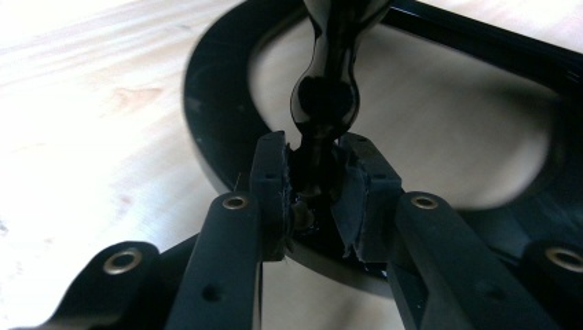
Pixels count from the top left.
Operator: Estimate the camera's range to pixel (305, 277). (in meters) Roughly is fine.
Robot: 0.12
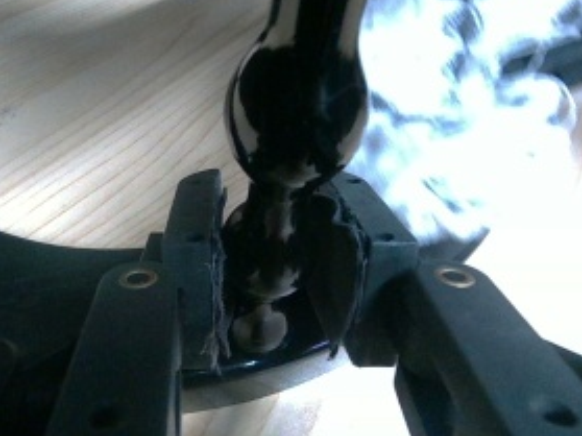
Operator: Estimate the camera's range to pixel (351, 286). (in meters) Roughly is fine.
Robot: 0.08
